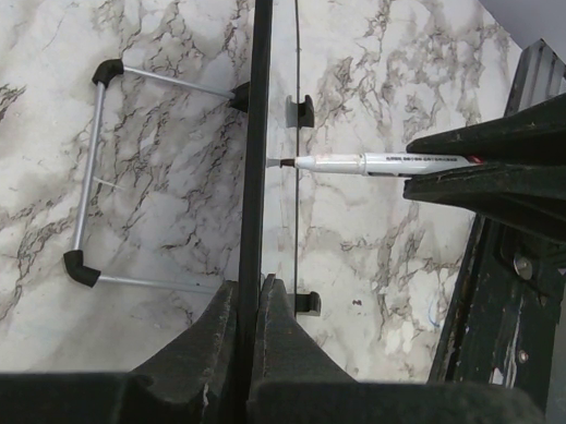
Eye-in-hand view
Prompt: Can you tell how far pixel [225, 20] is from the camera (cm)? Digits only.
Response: 40.8

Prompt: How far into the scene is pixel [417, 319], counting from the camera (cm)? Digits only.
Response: 41.3

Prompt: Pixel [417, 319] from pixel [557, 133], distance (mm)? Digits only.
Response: 269

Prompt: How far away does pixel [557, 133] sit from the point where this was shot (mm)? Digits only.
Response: 175

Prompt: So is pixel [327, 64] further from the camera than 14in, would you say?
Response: Yes

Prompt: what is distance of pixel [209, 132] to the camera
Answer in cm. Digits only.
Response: 36.3

